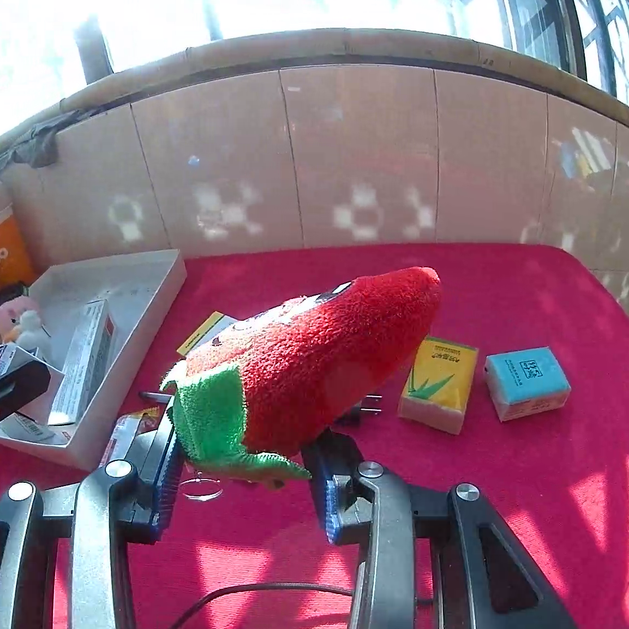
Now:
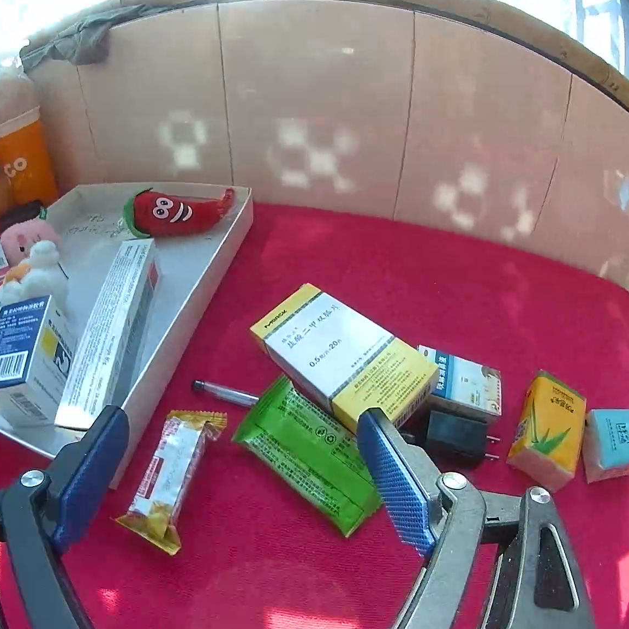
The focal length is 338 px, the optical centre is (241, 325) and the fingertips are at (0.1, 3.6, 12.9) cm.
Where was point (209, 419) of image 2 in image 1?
[147, 412]
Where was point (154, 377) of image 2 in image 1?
[109, 391]
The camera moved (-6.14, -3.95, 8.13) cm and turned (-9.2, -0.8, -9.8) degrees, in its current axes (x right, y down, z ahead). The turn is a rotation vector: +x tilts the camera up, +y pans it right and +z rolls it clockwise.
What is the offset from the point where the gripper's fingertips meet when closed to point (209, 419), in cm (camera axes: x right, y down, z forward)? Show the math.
Same point in image 1: (147, 412)
Lens distortion: small
Without the rotation = (147, 412) rotated by (9.2, 0.8, 9.8) degrees = (146, 340)
Parallax in y = 340 − 419 = -79 px
Pixels from centre = 340 − 325 = 15 px
Depth = (focal length × move down − pixels from centre × move ahead) / parallax = (338 × (-3.95) − 15 × 8.13) / (-79) = (-1335.1 − 121.95) / (-79) = -1457.05 / (-79) = 18.4 cm
Right of the camera ≈ -1.8 cm
Down from the camera ≈ 5.3 cm
Offset = (right, down, depth) − fingertips = (-1.8, 5.3, 18.4) − (0.1, 3.6, 12.9) = (-1.9, 1.7, 5.5) cm
Would closing now pinch that exact spot? no
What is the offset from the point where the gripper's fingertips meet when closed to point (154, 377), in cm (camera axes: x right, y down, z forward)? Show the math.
Same point in image 1: (109, 391)
Lens distortion: small
Without the rotation = (109, 391) rotated by (9.2, 0.8, 9.8) degrees = (112, 314)
Parallax in y = 314 − 377 = -63 px
Pixels from centre = 314 − 325 = -11 px
Depth = (focal length × move down − pixels from centre × move ahead) / parallax = (338 × (-3.95) − (-11) × 8.13) / (-63) = (-1335.1 − (-89.43)) / (-63) = -1245.67 / (-63) = 19.8 cm
Right of the camera ≈ -5.3 cm
Down from the camera ≈ 3.1 cm
Offset = (right, down, depth) − fingertips = (-5.3, 3.1, 19.8) − (0.1, 3.6, 12.9) = (-5.4, -0.5, 6.9) cm
Would closing now pinch that exact spot? no
